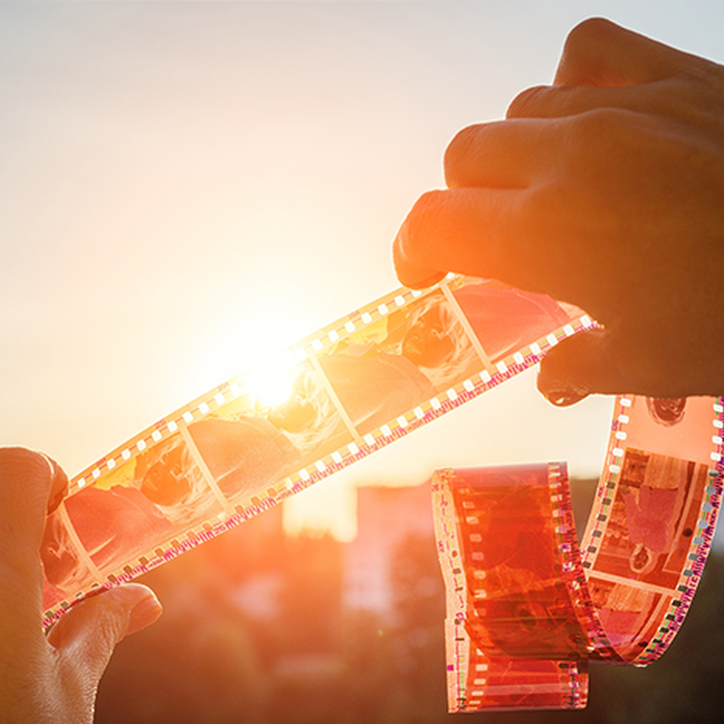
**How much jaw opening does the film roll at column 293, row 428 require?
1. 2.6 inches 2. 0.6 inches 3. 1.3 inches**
3

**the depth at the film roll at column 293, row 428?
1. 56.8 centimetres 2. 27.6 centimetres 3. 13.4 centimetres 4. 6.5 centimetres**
2

